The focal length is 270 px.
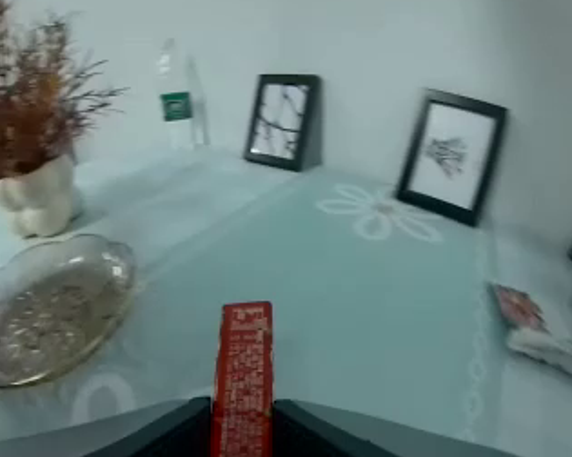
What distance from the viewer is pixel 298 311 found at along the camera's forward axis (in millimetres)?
190

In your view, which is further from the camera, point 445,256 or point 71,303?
point 445,256

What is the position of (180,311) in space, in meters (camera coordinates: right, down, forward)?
(-0.075, 0.059, 0.180)

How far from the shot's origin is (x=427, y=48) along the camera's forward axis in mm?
329

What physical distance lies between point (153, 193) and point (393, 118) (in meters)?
0.361

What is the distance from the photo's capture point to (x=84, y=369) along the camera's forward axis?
0.128m

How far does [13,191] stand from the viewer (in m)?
0.212

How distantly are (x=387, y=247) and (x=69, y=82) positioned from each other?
366 millimetres

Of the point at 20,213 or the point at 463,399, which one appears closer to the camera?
the point at 463,399

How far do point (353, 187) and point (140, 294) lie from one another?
12.49 inches

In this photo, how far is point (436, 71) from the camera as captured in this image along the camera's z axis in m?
0.336

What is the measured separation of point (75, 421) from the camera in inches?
3.89

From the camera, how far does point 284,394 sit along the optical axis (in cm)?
13.4

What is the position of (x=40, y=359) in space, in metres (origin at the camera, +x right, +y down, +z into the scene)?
(-0.158, 0.083, 0.122)

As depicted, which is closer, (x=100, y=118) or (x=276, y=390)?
(x=276, y=390)

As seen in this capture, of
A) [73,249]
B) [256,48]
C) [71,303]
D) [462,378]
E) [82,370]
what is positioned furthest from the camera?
[256,48]

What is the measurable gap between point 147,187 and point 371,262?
320mm

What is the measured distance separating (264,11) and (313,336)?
0.502 meters

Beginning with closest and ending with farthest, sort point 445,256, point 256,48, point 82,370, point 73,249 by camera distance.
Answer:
point 82,370, point 73,249, point 445,256, point 256,48

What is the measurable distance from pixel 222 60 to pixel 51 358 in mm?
553

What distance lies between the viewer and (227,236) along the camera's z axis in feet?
0.881

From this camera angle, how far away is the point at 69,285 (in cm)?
18.6

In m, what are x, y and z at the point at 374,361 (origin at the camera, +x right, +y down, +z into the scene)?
(0.058, 0.081, 0.158)
